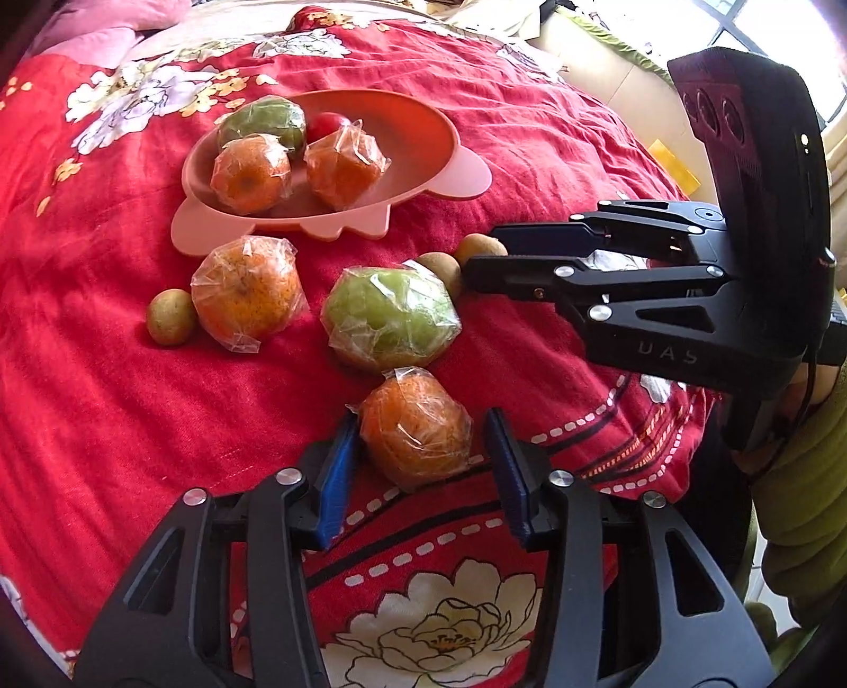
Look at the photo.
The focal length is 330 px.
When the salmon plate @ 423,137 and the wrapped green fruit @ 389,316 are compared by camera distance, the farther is the salmon plate.
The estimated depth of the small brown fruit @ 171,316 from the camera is 0.095 m.
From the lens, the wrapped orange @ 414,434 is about 0.093 m away.
